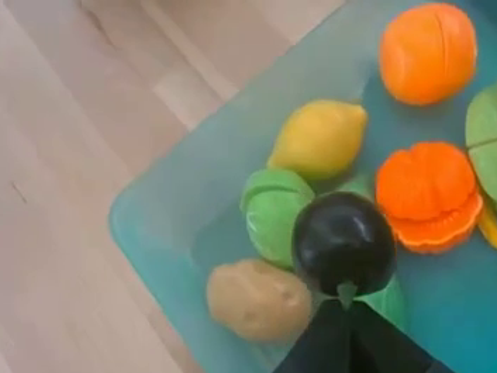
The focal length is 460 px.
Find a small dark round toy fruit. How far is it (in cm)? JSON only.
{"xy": [342, 244], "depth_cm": 11.0}
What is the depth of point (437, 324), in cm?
24.6
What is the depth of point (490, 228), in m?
0.24
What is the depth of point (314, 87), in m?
0.26
